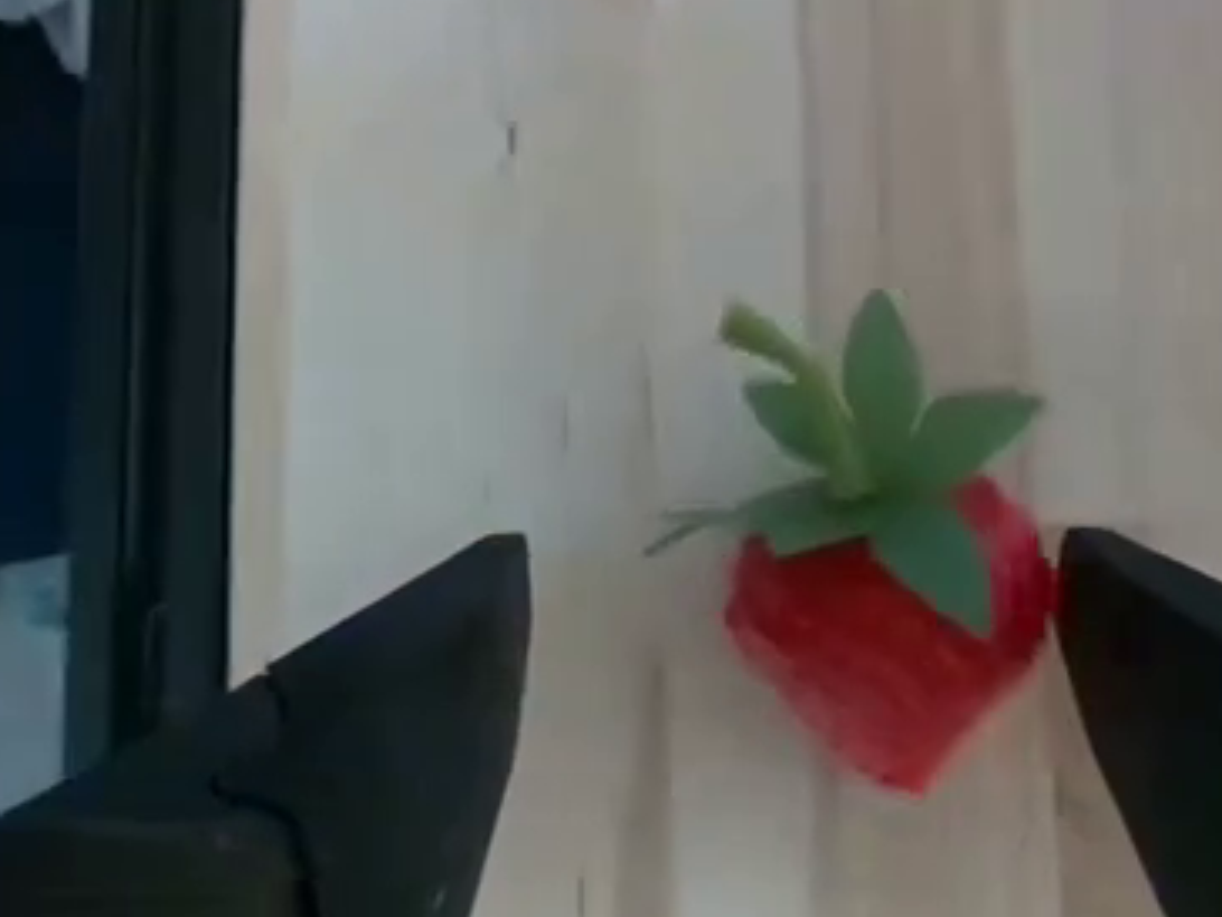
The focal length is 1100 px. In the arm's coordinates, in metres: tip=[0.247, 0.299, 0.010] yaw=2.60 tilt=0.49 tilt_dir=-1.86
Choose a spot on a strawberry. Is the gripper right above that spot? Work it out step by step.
Strawberry: pixel (891, 579)
Going straight down, the gripper lands at: (822, 588)
Gap right in the picture ≈ 0.008 m
Gap up in the picture ≈ 0.001 m
Picture right, in the arm's axes = (cos(yaw), sin(yaw)) = (cos(2.60), sin(2.60)) = (-0.857, 0.516)
Picture up, in the arm's axes = (-sin(yaw), cos(yaw)) = (-0.516, -0.857)
Move = gap right × picture right + gap up × picture up = 0.008 × (-0.857, 0.516) + 0.001 × (-0.516, -0.857) = (-0.007, 0.003) m
Target = tip + move = (0.247, 0.299) + (-0.007, 0.003) = (0.240, 0.302) m
Distance to move = √((-0.007)² + 0.003²) = 0.008 m
Lined up (within 0.02 m)? 0.008 < 0.02, so yes
